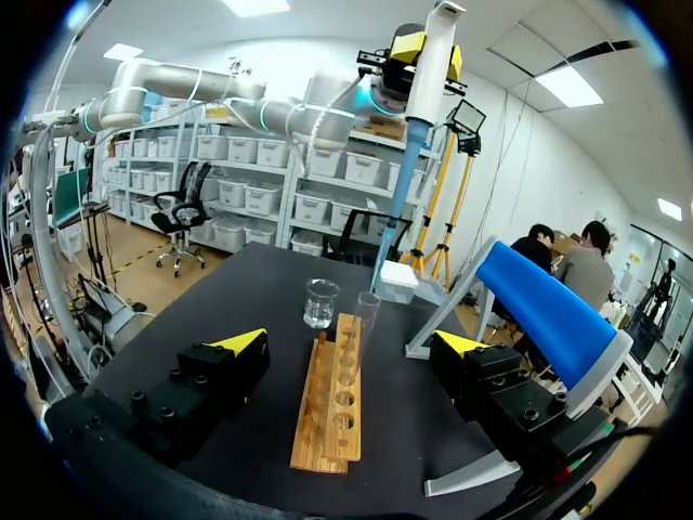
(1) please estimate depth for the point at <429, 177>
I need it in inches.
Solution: 72.4 in
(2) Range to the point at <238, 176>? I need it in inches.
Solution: 84.9 in
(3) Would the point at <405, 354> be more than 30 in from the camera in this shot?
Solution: no
